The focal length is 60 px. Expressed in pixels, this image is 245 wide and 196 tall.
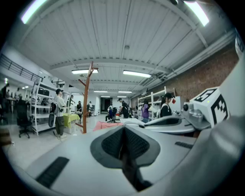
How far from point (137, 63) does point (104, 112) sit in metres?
4.125

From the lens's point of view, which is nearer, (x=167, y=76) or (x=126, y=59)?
(x=126, y=59)

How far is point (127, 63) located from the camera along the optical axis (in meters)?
1.817

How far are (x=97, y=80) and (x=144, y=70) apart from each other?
9.205 ft

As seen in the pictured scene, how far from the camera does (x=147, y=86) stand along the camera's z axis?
3.858 metres

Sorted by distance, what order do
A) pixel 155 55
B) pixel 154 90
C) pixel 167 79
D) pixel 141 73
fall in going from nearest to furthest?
pixel 155 55
pixel 141 73
pixel 167 79
pixel 154 90

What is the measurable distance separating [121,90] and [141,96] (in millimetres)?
1676

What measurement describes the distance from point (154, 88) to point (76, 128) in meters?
4.883

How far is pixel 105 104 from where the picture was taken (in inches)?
182.12

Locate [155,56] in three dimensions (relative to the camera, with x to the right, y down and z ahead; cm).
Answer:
(112.1, -141.2, 154.3)

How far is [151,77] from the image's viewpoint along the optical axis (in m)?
2.613

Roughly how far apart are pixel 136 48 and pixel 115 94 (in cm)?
355.1

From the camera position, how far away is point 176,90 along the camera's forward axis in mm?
2000

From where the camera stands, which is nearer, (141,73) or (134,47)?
(134,47)

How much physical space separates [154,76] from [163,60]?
0.974 m

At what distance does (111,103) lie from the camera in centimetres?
444.6

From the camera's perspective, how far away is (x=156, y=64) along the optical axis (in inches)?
77.05

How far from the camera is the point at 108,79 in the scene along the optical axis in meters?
3.375

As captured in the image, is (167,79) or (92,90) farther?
(92,90)

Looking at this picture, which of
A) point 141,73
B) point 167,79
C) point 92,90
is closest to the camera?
point 141,73

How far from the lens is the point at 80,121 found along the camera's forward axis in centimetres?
303.0

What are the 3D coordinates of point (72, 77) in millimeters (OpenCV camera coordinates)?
(-3000, -1225, 2666)

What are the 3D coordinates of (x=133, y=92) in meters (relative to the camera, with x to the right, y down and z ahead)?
(0.897, -0.435, 4.658)
